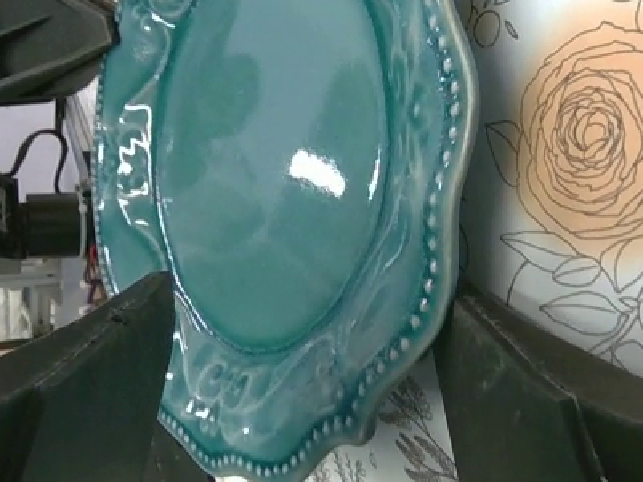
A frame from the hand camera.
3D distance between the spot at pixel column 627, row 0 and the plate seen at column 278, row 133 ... 10.9 cm.
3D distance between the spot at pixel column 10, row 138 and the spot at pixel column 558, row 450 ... 87.7 cm.
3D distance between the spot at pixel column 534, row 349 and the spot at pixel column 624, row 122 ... 4.4 cm.
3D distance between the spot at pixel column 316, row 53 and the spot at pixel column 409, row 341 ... 9.0 cm.
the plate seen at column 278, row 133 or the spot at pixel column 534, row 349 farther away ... The plate seen at column 278, row 133.
